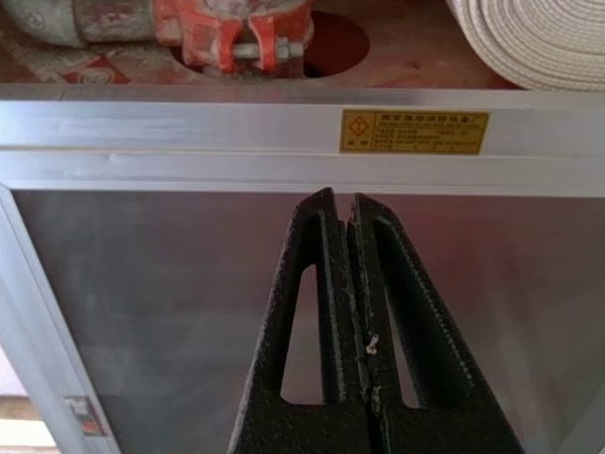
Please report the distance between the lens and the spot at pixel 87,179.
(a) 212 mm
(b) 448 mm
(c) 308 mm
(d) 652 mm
b
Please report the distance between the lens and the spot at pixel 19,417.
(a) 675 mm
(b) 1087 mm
b
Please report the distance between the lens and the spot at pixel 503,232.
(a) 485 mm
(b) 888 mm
a
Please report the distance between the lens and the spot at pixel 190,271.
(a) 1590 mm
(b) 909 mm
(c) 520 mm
c
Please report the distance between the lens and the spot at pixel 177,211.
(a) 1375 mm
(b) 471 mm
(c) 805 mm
b
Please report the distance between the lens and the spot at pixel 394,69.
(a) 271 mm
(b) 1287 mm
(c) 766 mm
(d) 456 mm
d
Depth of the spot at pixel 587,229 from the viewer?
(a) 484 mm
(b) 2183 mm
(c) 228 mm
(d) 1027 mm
a
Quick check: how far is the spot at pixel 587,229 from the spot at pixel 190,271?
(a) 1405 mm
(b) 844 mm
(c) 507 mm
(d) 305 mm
d
